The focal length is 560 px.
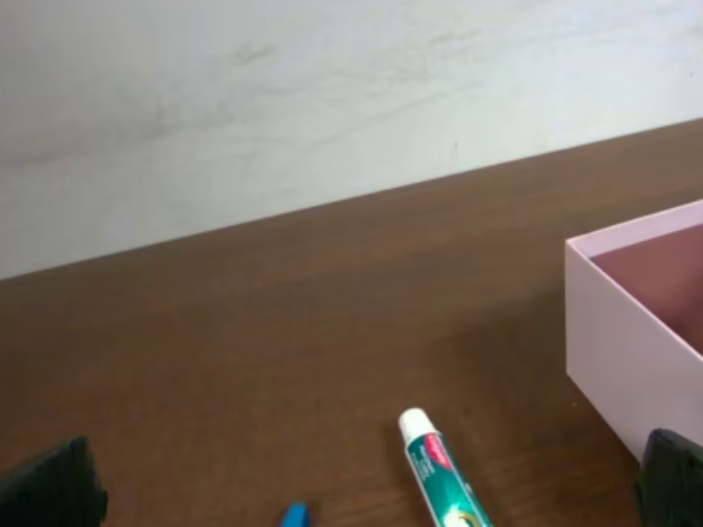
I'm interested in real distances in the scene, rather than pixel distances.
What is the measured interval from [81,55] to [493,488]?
1.649 feet

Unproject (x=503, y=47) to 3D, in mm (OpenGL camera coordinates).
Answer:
(152, 215, -552)

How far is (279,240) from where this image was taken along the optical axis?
0.565m

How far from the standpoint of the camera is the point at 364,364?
0.377 m

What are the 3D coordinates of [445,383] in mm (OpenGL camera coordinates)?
(58, -74, -344)

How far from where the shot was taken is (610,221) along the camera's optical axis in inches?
18.31

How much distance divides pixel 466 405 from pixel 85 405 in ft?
0.880

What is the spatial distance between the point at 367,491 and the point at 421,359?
103mm

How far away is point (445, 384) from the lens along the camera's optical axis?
34.4 cm

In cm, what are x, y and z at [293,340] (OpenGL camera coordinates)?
(-4.2, -5.7, -41.7)

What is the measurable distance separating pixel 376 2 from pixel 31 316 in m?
0.438

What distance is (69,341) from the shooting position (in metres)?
0.482

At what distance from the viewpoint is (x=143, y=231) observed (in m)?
0.612

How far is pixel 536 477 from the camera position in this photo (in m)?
0.274

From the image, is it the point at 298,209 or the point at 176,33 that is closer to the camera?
the point at 176,33

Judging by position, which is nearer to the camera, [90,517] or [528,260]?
[90,517]

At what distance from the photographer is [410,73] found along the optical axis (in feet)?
1.823

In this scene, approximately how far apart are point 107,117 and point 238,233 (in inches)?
6.57

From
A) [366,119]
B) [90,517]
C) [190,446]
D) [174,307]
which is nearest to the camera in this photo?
[90,517]

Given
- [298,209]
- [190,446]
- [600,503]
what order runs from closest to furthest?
1. [600,503]
2. [190,446]
3. [298,209]

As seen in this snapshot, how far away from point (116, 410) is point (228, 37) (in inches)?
13.50

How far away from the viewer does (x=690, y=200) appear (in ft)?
1.534

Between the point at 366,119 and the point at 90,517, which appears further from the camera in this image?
the point at 366,119
